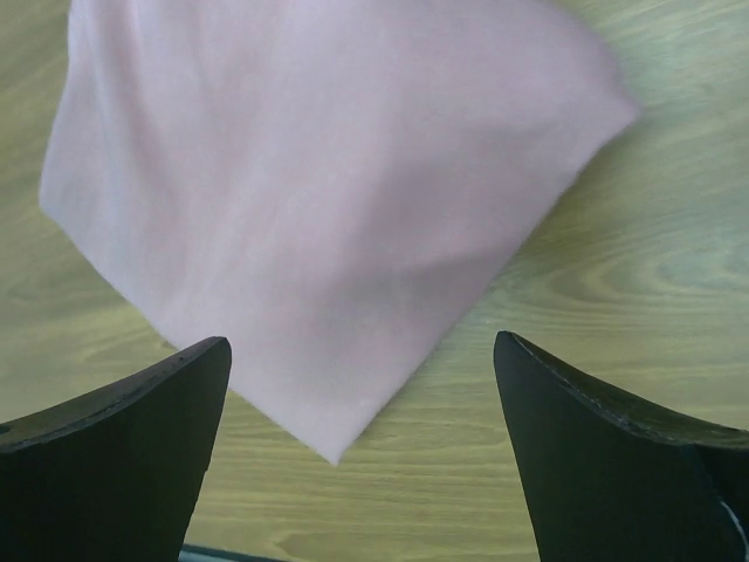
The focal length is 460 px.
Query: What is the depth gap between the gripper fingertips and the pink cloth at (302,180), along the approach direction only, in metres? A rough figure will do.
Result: 0.11 m
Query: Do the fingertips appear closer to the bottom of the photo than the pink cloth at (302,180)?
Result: Yes
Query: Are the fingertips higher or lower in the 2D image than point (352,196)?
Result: Lower
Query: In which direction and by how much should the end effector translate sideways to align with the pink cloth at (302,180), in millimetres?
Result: Left 32 mm
